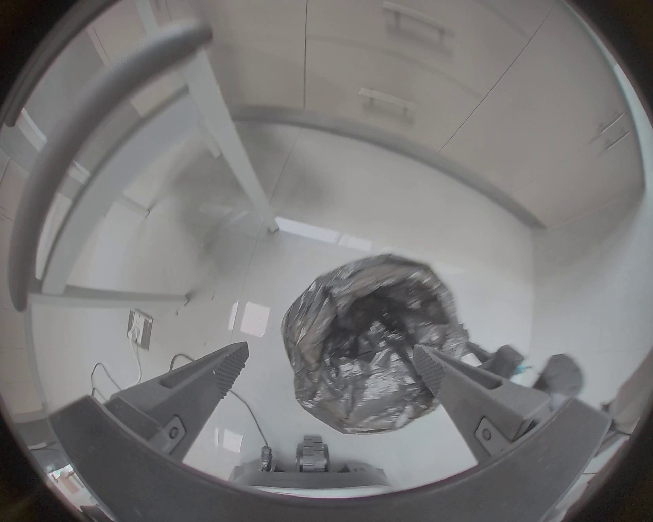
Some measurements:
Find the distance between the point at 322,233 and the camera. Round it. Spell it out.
Forty-nine centimetres

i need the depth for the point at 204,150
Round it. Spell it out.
Fifty-one centimetres

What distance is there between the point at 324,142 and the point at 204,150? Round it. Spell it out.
Forty-six centimetres

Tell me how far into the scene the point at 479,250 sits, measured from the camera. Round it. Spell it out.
Fifty-four centimetres

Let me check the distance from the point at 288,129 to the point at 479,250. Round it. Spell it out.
Eighty-six centimetres

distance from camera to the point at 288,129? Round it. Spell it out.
Fifty-six centimetres

